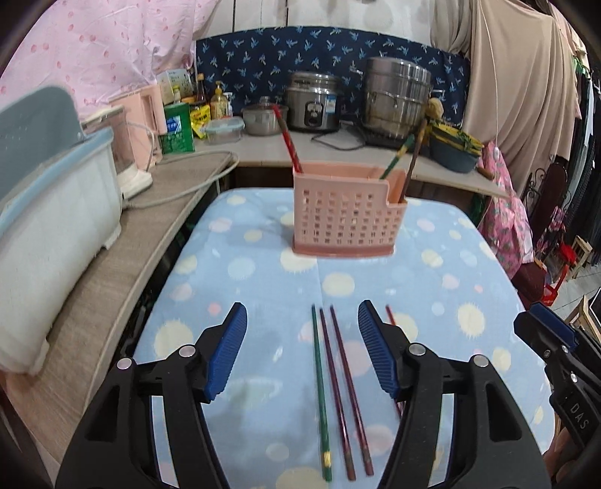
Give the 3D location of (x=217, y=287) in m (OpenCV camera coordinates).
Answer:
(-0.129, 0.068, 0.336)

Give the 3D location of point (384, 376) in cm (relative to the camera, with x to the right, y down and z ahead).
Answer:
(3.1, 4.9, 7.2)

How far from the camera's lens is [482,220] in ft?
2.647

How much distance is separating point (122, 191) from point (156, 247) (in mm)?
232

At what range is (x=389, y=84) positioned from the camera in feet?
2.094

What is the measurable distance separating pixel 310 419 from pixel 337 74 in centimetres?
124.9

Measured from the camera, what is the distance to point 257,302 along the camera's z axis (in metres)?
0.321

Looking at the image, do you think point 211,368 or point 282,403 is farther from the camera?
point 282,403

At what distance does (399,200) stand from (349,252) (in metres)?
0.126

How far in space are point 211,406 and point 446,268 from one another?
43.9 cm

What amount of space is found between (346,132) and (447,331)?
3.035 feet

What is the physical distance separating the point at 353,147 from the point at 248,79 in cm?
70.6

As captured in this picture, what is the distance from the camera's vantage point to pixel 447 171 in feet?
2.334

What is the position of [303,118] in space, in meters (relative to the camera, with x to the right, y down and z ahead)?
(0.010, -0.494, 0.819)

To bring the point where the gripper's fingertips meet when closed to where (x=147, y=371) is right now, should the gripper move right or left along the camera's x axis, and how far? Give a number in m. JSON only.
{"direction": "left", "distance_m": 0.057}

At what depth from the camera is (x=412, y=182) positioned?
2.477 ft

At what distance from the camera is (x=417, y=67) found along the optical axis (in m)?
0.569

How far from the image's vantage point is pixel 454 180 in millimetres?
654

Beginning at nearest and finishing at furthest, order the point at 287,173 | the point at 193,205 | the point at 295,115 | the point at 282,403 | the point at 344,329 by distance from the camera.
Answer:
the point at 282,403 < the point at 344,329 < the point at 193,205 < the point at 287,173 < the point at 295,115

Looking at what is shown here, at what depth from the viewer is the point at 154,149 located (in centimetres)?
54.4

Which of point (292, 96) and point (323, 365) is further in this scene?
point (292, 96)

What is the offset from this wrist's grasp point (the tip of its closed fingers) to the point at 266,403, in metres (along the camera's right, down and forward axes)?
(-0.040, 0.146, 0.084)

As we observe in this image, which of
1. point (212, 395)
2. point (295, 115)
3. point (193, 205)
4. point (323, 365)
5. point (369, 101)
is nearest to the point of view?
point (212, 395)

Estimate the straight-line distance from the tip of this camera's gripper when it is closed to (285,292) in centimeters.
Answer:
21.2

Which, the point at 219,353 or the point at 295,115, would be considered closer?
the point at 219,353

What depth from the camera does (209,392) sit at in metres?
0.061

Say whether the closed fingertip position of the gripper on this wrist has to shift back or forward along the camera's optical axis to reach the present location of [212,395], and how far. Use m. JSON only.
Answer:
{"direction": "back", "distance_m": 0.069}
